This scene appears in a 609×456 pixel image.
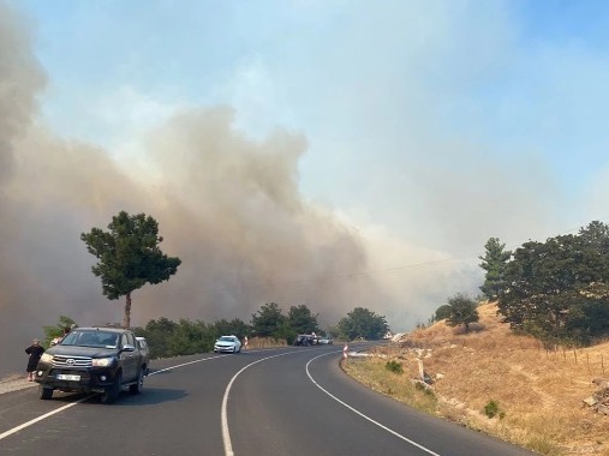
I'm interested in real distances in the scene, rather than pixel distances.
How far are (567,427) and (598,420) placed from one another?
121cm

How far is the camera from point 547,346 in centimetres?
5762

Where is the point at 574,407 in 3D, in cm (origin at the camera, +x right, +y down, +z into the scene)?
(965, 642, 2098)

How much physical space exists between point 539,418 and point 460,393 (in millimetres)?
9469

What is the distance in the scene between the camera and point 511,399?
24.4m

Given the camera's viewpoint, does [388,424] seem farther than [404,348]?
No

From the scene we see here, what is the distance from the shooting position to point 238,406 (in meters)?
16.4

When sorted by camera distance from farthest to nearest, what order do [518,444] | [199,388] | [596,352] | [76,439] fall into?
[596,352]
[199,388]
[518,444]
[76,439]

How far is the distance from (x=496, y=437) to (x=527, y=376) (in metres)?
15.8

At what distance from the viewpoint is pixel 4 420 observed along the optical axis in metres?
11.8

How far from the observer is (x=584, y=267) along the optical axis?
208ft

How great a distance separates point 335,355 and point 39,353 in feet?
123

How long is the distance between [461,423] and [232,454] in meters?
10.2

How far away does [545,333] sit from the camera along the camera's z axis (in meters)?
62.6

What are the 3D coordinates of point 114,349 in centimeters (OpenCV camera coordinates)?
(-483, 311, 1519)

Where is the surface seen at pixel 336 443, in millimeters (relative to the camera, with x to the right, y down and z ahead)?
(633, 4207, 11552)

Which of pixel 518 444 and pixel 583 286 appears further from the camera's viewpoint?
pixel 583 286

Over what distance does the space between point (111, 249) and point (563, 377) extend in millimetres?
31128

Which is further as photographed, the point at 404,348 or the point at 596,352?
the point at 404,348

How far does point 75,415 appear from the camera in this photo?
12577 mm

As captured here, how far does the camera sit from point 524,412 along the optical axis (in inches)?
846

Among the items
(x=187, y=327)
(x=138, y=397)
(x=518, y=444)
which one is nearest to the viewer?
(x=518, y=444)

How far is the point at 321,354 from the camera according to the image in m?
55.2
